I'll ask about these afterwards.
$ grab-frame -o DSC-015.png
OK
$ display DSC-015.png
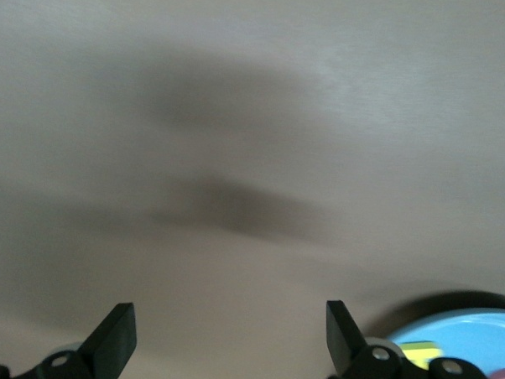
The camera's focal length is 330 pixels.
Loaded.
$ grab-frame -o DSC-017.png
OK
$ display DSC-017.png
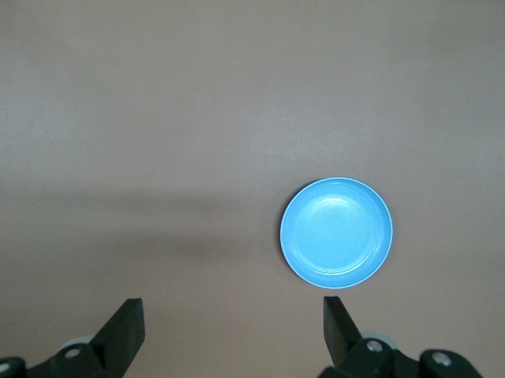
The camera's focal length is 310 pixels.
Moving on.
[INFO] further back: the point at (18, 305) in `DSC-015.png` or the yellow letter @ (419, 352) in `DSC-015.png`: the point at (18, 305) in `DSC-015.png`
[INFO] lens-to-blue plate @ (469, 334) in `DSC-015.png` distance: 25.1 centimetres
